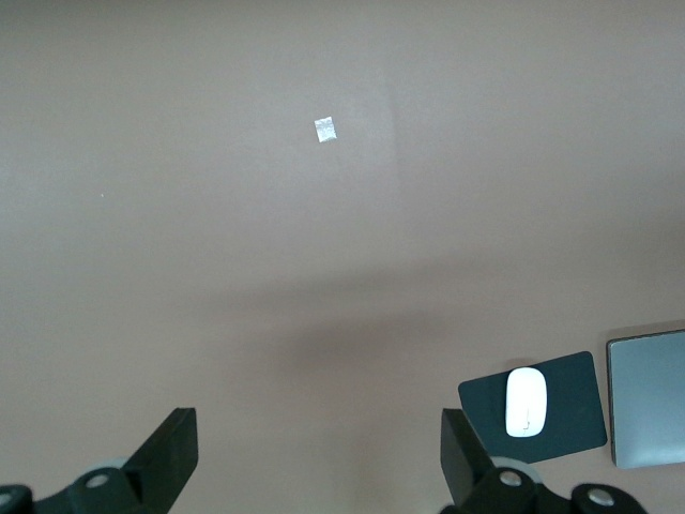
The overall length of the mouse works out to 110 millimetres.
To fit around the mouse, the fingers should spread 58 millimetres.
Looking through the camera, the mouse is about 614 millimetres away.
